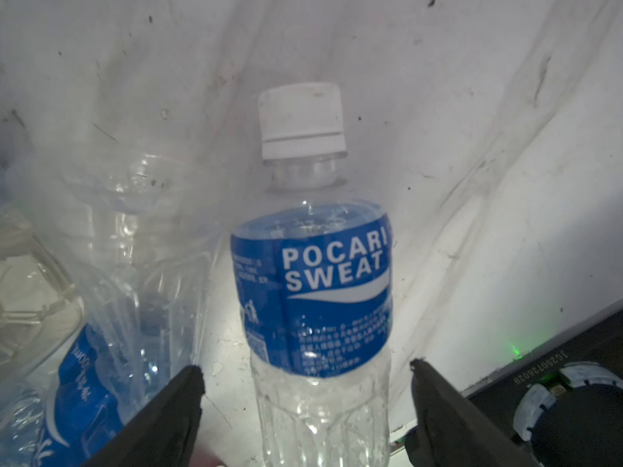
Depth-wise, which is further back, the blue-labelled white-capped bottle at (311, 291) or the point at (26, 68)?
The point at (26, 68), it's more distant.
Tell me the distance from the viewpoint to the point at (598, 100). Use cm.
It's about 12.9 cm away.
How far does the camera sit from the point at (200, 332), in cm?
Around 15.5 cm.
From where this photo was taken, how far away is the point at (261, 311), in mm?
88 mm or so.
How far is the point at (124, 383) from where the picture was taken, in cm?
Somewhere near 12.3 cm.
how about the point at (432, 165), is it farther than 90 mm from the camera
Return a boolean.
true
